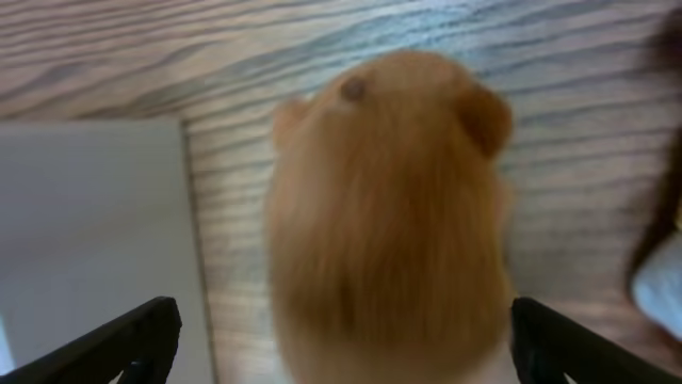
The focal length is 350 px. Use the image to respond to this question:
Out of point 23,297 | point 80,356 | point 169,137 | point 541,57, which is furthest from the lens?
point 169,137

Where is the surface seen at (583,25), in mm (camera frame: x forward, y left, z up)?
(126, -90, 61)

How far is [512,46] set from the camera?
132 millimetres

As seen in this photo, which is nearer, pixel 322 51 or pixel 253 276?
pixel 322 51

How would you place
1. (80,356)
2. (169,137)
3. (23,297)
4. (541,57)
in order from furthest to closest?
1. (169,137)
2. (541,57)
3. (23,297)
4. (80,356)

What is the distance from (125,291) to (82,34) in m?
0.127

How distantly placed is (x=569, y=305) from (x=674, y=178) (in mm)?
65

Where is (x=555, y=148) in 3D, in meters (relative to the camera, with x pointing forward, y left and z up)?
(0.138, -0.087, 0.017)

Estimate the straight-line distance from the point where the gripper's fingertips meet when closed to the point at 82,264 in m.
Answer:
0.094

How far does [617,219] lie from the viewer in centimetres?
13.9

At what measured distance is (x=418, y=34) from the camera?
138 mm

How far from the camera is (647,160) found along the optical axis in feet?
0.434

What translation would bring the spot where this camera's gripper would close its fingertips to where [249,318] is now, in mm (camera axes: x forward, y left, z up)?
(94, 48, -35)

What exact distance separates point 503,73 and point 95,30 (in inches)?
7.42

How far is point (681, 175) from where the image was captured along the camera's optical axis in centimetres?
13.1

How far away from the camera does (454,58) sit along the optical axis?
0.137 meters

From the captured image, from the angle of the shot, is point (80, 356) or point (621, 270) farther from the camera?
point (621, 270)

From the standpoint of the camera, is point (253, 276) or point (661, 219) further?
point (253, 276)

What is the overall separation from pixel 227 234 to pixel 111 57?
10.4 cm

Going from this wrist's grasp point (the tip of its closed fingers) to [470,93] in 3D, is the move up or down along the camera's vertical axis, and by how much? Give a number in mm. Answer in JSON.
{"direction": "up", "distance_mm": 72}

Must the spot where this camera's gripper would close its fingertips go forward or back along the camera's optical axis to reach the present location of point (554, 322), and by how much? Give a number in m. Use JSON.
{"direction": "back", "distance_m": 0.020}

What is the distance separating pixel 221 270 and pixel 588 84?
0.612 feet

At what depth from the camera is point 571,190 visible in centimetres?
14.0

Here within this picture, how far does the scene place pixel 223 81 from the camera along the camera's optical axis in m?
0.159

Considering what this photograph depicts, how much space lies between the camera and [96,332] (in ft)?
0.237

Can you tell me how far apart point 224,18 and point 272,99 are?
4.1cm

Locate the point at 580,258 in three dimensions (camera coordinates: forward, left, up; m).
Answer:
(0.146, -0.103, -0.029)
